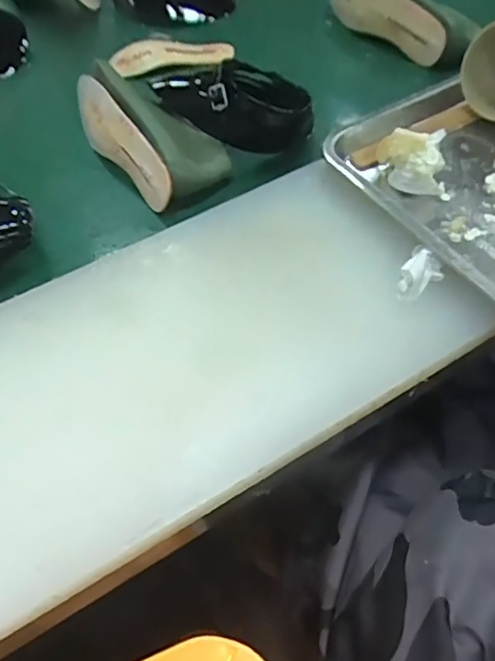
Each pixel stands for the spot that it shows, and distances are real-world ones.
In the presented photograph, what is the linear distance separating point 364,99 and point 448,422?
23.76 inches

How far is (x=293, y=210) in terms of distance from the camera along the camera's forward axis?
489mm

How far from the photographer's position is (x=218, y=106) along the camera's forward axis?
1.895 ft

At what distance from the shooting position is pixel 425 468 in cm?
47.4

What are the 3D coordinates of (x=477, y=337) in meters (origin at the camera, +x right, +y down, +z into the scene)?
(0.179, 0.005, 0.413)

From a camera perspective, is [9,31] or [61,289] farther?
[9,31]

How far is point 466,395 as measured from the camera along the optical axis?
49.6 cm

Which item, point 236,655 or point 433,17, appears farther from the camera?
point 433,17

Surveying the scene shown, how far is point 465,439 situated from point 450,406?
0.032 meters

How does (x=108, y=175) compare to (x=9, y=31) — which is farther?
(x=9, y=31)

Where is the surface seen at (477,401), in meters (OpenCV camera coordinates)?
(0.214, 0.066, 0.492)

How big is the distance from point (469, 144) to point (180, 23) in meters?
0.555

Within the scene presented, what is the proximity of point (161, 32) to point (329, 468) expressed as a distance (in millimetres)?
703

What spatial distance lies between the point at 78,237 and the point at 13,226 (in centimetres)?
8.3

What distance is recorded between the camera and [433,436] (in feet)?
1.602

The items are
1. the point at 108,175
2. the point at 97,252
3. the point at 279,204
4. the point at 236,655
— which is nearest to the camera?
the point at 236,655

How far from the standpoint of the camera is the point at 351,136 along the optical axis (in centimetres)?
54.6

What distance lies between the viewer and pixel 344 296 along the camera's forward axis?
46.1 cm

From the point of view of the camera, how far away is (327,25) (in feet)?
2.632

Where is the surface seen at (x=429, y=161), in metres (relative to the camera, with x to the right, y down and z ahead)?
(0.162, -0.150, 0.472)

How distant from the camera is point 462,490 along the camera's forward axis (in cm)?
39.5

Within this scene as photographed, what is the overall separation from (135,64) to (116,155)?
0.221 m

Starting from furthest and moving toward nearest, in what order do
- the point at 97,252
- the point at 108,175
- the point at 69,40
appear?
1. the point at 69,40
2. the point at 108,175
3. the point at 97,252
